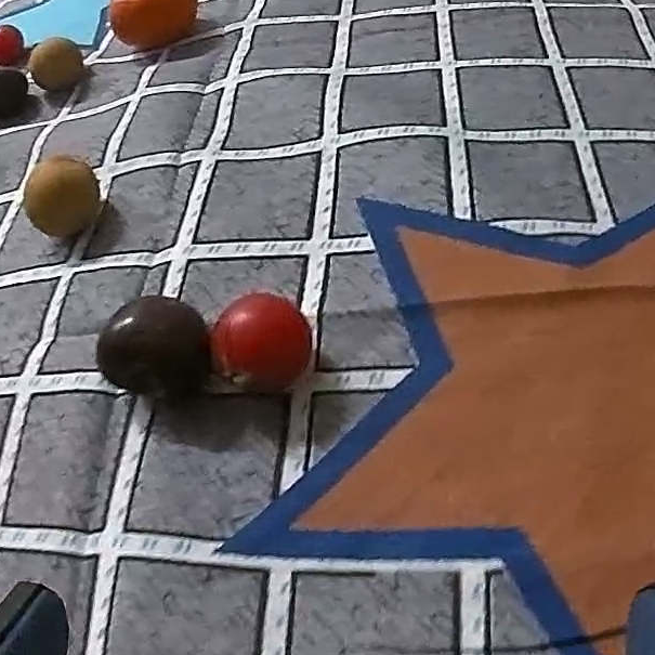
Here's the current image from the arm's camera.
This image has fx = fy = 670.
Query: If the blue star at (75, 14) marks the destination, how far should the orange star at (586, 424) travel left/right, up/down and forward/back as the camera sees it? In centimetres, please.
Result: Left by 19.9 centimetres; up by 21.4 centimetres; forward by 15.5 centimetres
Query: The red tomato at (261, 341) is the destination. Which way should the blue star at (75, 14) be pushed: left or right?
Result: Right
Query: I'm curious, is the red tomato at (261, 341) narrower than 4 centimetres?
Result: Yes
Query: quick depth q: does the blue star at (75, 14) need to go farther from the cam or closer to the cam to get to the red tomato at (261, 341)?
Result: Closer
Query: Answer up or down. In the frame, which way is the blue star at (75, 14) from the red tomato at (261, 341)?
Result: Up
